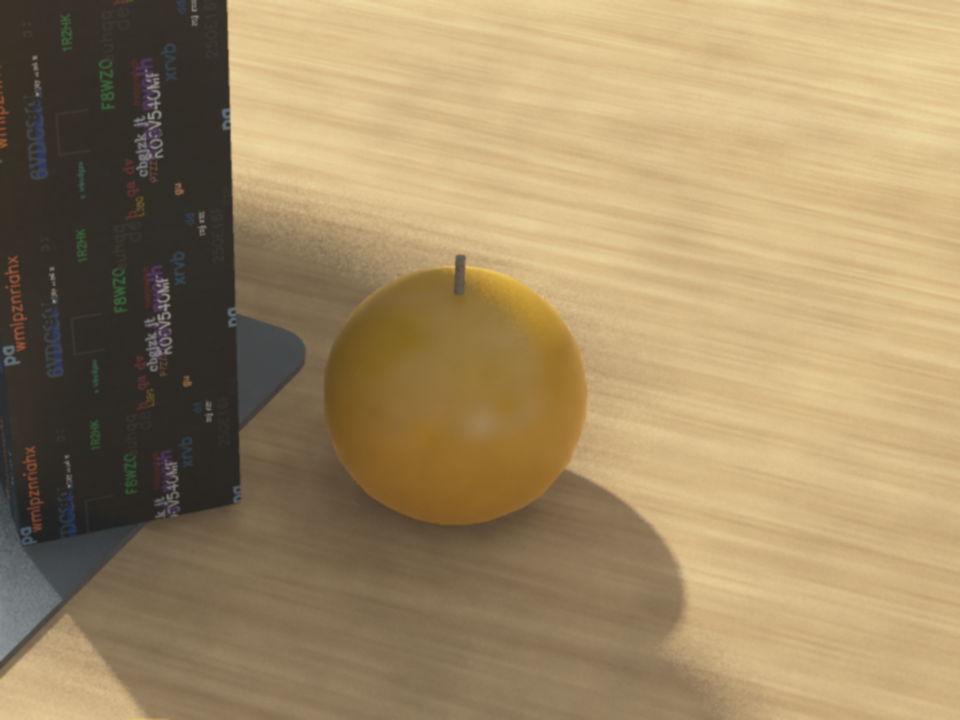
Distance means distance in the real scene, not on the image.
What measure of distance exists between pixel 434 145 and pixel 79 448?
223 mm

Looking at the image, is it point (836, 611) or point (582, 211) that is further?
point (582, 211)

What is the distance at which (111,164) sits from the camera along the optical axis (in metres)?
0.512

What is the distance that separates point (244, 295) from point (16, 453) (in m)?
0.131

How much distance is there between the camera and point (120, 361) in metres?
0.542

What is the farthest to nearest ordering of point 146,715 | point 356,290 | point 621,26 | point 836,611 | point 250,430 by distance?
point 621,26 → point 356,290 → point 250,430 → point 836,611 → point 146,715

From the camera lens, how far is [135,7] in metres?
0.493

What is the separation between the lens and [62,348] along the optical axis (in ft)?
1.752

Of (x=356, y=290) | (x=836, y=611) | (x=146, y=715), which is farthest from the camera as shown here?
(x=356, y=290)

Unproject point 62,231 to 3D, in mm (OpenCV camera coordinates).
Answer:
(-94, -29, 517)

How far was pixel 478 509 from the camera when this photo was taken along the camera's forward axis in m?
0.557

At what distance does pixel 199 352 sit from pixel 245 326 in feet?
0.318

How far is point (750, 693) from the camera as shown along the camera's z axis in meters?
0.533

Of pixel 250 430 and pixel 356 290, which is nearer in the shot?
pixel 250 430

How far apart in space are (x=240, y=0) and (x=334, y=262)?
0.177 metres

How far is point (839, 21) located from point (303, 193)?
0.226m

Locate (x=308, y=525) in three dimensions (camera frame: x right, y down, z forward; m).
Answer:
(-0.043, 0.042, 0.577)

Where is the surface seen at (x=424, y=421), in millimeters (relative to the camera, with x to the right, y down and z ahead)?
(-13, 14, 542)

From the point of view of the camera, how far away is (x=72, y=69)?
496mm

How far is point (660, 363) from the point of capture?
2.107 feet

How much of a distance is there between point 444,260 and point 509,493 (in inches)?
5.61

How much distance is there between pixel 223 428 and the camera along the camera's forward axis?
0.564 m

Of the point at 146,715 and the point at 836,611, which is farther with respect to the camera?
the point at 836,611
